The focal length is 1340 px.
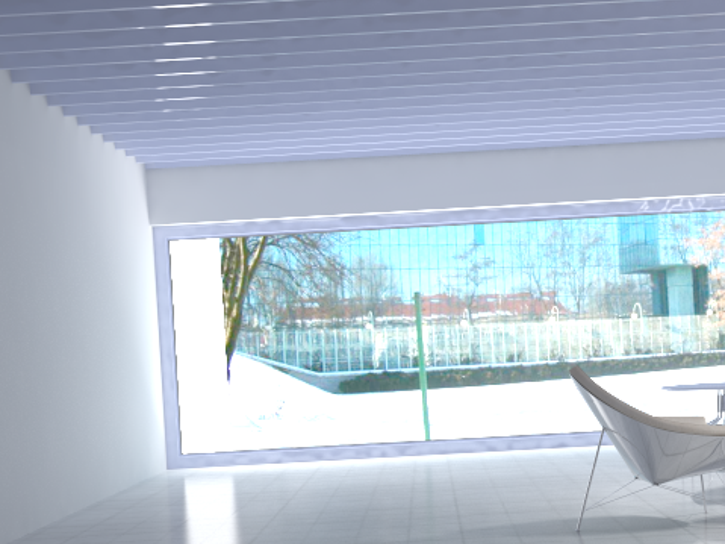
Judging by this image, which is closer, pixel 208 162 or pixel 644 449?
pixel 644 449

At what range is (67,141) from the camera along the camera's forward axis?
8681 millimetres

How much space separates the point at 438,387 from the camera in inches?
498

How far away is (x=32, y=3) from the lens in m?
6.17

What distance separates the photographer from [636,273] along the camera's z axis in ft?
41.4

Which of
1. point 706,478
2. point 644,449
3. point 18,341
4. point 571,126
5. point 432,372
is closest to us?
point 644,449

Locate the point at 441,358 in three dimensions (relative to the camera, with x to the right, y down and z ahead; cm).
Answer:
(75, 82, 1267)

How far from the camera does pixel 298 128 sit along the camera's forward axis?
962 centimetres

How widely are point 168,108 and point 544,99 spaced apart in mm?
2411

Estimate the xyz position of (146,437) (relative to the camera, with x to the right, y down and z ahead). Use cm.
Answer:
(-166, 127, 1035)

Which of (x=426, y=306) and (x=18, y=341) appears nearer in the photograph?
(x=18, y=341)

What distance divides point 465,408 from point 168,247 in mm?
3285

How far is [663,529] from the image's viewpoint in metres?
5.93

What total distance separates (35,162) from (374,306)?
5286 mm

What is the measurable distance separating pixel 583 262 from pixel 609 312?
531 millimetres

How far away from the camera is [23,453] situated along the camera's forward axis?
725 cm

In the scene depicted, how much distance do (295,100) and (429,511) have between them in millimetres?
2854

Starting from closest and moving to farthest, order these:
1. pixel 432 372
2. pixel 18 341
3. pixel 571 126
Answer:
pixel 18 341 → pixel 571 126 → pixel 432 372

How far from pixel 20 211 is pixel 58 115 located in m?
1.15

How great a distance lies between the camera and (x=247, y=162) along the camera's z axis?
11.0m

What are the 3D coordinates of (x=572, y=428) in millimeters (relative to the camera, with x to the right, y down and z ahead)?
(1994, 1474, 12570)

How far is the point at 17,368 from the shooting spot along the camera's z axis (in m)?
7.26

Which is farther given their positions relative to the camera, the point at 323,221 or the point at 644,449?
the point at 323,221
